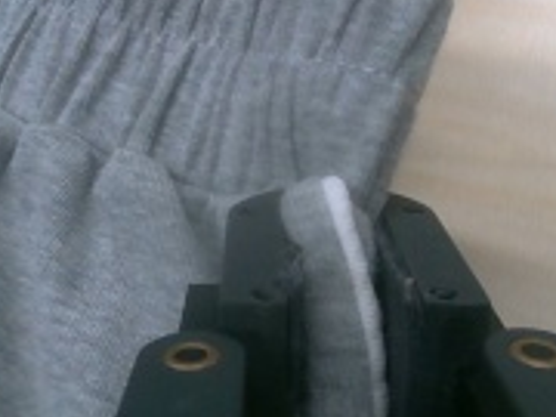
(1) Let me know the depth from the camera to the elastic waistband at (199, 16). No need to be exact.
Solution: Maybe 16 centimetres.
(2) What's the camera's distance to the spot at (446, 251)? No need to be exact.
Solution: 9 centimetres or so.
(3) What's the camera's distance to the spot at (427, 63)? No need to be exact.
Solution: I'd estimate 13 centimetres.
